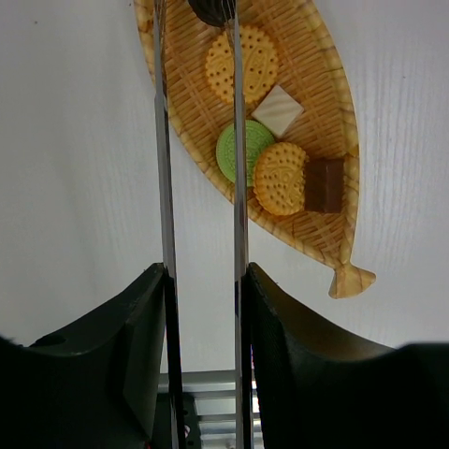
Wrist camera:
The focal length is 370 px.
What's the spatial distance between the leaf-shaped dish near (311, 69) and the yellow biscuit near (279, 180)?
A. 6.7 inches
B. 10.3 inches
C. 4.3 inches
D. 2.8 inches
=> D. 2.8 inches
